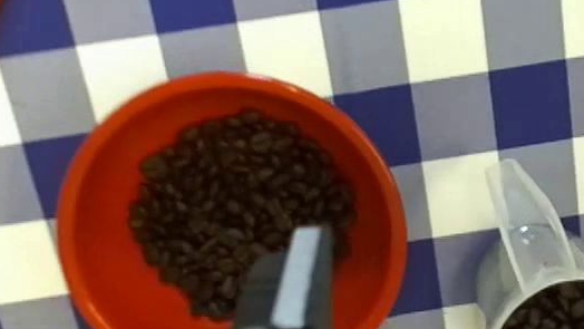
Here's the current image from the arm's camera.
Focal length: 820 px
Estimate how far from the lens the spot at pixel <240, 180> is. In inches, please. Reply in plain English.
Somewhere near 17.2 inches.
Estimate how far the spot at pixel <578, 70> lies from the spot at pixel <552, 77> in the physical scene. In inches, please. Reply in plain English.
About 0.6 inches apart.
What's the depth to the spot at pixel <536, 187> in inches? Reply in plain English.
The depth is 17.2 inches.
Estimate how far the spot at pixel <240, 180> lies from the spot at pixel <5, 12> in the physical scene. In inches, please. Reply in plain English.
About 5.6 inches apart.
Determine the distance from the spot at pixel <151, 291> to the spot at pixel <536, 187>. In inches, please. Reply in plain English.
8.5 inches
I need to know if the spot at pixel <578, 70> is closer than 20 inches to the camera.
Yes.
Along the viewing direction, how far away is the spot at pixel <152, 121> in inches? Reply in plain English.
Looks like 16.5 inches.
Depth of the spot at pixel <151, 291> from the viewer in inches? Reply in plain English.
Maybe 17.7 inches.
